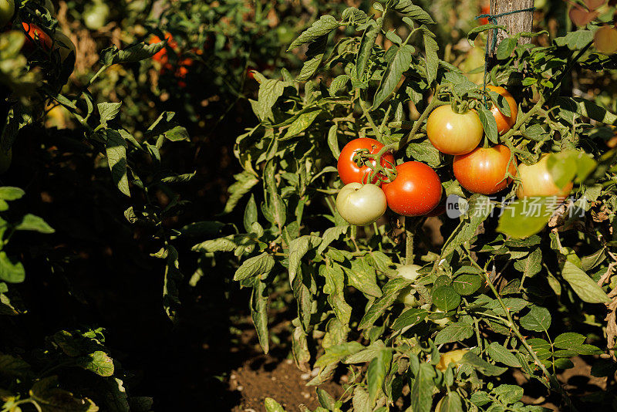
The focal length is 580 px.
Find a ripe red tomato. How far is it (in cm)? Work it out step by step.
Location: (484, 169)
Edges: (454, 174), (515, 164)
Span in pixels = √((515 − 454)² + (174 − 164)²) = 62 px
Actual span ≈ 6.7 cm
Distance = focal length × actual span ÷ span in pixels = 580 × 6.7 ÷ 62 = 62.7 cm
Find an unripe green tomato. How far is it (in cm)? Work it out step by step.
Location: (361, 204)
Edges: (336, 202), (387, 204)
Span in pixels = √((387 − 336)² + (204 − 202)²) = 51 px
Actual span ≈ 5.6 cm
Distance = focal length × actual span ÷ span in pixels = 580 × 5.6 ÷ 51 = 63.7 cm
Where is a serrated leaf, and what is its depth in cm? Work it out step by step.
Location: (117, 160)
Edges: (110, 129), (124, 194)
Span in pixels = √((124 − 110)² + (194 − 129)²) = 66 px
Actual span ≈ 7.4 cm
Distance = focal length × actual span ÷ span in pixels = 580 × 7.4 ÷ 66 = 65.0 cm
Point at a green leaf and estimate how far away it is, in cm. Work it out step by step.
Location: (260, 314)
Edges: (257, 281), (264, 352)
Span in pixels = √((264 − 257)² + (352 − 281)²) = 71 px
Actual span ≈ 9.6 cm
Distance = focal length × actual span ÷ span in pixels = 580 × 9.6 ÷ 71 = 78.4 cm
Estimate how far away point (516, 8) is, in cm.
70.0
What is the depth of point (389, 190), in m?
0.659
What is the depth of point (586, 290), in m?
0.639
